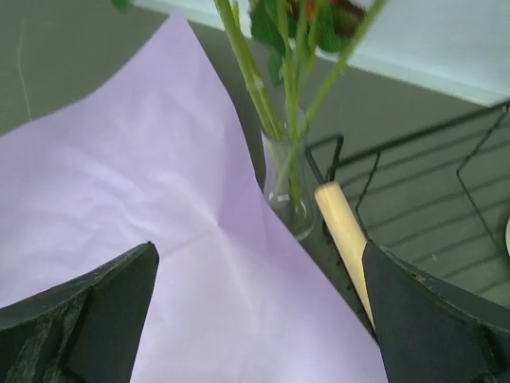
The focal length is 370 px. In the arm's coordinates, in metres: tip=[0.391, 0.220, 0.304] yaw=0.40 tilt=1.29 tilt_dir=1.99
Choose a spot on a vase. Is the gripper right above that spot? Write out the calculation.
Vase: at (286, 194)
Spot straight below the gripper: (277, 321)
Error right in the image ≈ 0.012 m
Error up in the image ≈ 0.116 m
Image right, in the arm's axes = (cos(yaw), sin(yaw)) = (cos(0.40), sin(0.40)) = (0.921, 0.389)
Image up, in the arm's axes = (-sin(yaw), cos(yaw)) = (-0.389, 0.921)
Move = error right × image right + error up × image up = 0.012 × (0.921, 0.389) + 0.116 × (-0.389, 0.921) = (-0.034, 0.112) m
Goal = tip + move = (0.391, 0.220) + (-0.034, 0.112) = (0.357, 0.332) m
Distance to move = √((-0.034)² + 0.112²) = 0.117 m
Lined up (within 0.02 m)? 0.117 ≥ 0.02, so no
